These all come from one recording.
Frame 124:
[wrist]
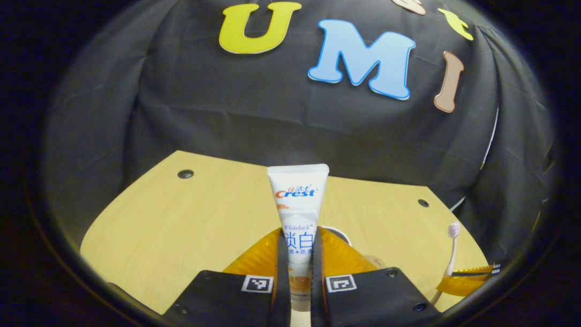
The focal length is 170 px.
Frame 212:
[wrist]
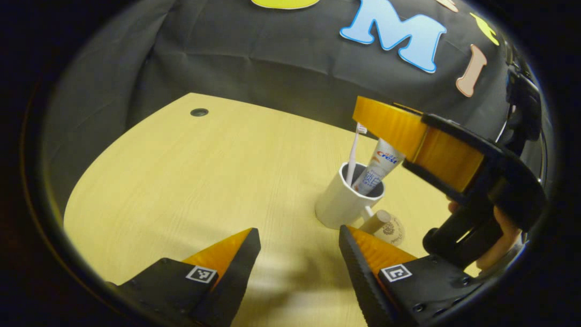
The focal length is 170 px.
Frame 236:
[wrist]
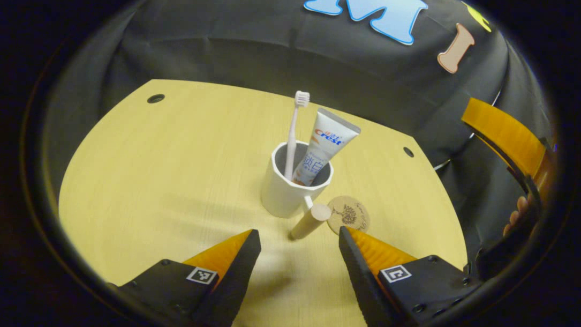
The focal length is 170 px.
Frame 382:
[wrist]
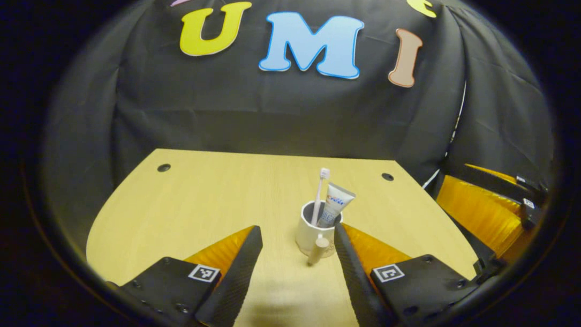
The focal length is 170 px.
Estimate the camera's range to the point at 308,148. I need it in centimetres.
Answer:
75 cm
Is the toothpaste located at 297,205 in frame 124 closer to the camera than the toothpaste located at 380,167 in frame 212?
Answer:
yes
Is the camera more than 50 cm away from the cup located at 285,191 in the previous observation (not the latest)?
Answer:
no
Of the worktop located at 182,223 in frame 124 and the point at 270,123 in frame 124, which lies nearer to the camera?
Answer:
the worktop located at 182,223 in frame 124
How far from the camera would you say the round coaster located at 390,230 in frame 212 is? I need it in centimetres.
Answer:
30 cm
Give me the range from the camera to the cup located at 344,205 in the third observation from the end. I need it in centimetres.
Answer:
23 cm
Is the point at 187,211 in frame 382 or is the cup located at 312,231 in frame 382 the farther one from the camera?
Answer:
the point at 187,211 in frame 382
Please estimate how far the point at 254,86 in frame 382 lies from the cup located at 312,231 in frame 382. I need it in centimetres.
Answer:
59 cm
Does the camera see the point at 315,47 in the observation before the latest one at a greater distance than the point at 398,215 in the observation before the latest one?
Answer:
yes
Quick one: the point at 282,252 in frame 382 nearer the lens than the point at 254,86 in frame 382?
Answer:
yes
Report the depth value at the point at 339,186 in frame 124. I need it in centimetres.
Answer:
60 cm
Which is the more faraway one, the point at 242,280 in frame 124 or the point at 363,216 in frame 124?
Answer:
the point at 363,216 in frame 124
